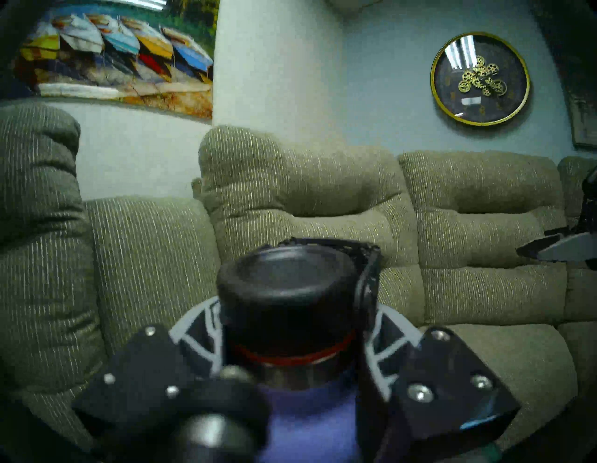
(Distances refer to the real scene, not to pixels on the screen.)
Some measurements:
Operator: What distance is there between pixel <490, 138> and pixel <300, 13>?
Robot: 1340 millimeters
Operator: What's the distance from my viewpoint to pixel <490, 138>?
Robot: 1056 millimeters
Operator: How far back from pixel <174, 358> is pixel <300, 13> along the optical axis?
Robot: 1134 millimeters
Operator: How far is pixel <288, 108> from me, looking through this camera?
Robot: 1181 millimeters
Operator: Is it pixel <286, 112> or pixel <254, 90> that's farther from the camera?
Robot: Pixel <286, 112>
